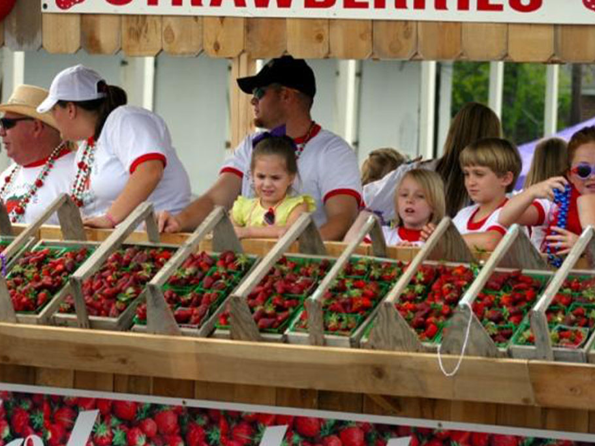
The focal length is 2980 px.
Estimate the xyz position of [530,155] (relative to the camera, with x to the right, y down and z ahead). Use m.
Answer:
(2.02, -0.59, 25.89)

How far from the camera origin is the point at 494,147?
35.1 feet

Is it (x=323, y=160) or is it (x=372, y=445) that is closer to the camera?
(x=372, y=445)

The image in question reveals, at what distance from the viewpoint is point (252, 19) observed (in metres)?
10.6

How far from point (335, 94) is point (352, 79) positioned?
38cm

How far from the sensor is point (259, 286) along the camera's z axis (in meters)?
9.39

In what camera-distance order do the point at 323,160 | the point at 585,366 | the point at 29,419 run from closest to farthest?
the point at 585,366, the point at 29,419, the point at 323,160

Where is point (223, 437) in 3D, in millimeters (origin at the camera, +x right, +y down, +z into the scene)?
(-227, 660, 9147)

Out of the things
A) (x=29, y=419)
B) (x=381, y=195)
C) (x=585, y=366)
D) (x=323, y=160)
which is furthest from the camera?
(x=381, y=195)

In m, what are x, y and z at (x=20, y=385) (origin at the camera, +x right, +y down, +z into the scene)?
(-0.89, 0.53, 9.60)

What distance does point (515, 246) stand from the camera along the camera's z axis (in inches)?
371

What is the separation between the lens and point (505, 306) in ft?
29.0

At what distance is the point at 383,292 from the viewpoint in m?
9.27

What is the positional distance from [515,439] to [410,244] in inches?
90.1

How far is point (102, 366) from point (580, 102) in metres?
46.8

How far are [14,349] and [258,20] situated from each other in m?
1.81

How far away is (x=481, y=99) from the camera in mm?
73028

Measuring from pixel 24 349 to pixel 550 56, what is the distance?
6.96 ft

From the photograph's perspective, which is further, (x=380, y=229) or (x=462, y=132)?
(x=462, y=132)

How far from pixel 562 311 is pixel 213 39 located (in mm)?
2437

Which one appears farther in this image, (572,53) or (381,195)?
(381,195)

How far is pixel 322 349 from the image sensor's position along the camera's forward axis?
866 cm

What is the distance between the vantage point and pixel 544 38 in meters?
10.1
